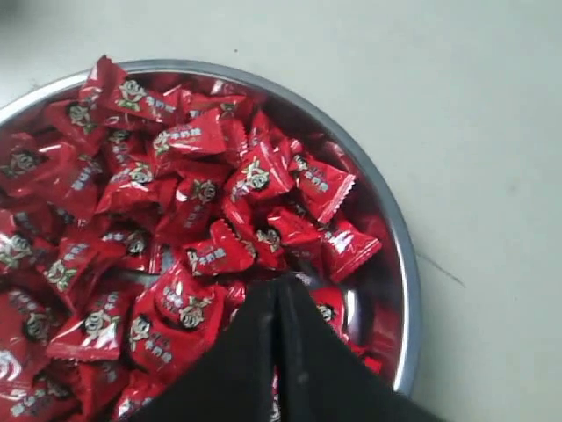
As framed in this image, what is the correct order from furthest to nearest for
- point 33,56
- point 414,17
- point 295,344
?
point 414,17 > point 33,56 > point 295,344

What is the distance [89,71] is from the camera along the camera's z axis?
22.5 cm

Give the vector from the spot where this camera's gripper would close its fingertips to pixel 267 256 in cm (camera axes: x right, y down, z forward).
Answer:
(-0.5, -0.3, 8.0)

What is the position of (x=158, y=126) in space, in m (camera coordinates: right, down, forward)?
(-0.061, -0.034, 0.219)

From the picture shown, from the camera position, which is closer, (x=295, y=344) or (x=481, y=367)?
(x=295, y=344)

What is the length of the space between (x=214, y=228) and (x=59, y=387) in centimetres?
9.5

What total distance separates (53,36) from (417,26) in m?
0.24

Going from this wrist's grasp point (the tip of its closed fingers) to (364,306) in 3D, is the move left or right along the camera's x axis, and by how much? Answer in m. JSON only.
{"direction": "right", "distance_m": 0.044}

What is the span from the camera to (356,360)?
3.05 inches

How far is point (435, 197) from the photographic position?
10.20 inches

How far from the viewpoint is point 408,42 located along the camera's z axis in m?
0.30

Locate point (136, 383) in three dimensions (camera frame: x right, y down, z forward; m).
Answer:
(-0.063, 0.084, 0.191)

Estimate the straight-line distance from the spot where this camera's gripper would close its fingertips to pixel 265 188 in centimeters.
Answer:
9.7

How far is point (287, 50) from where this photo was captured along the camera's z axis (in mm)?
292

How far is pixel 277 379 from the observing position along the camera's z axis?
100 mm

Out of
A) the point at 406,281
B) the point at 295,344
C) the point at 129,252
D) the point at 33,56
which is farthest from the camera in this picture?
the point at 33,56

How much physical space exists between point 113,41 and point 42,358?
193 mm

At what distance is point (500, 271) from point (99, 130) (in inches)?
9.03

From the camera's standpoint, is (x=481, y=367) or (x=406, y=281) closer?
(x=406, y=281)

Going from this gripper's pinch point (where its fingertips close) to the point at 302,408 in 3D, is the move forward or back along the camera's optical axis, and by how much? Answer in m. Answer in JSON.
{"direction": "back", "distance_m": 0.059}

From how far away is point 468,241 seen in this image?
250 millimetres

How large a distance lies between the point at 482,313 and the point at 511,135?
0.391 ft

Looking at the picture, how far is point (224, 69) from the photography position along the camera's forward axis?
0.774 ft

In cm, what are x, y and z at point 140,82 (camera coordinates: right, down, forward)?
(-7.4, -5.9, 23.3)

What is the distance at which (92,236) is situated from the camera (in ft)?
0.69

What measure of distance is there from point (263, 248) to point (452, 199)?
12.7 centimetres

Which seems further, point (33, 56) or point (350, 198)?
point (33, 56)
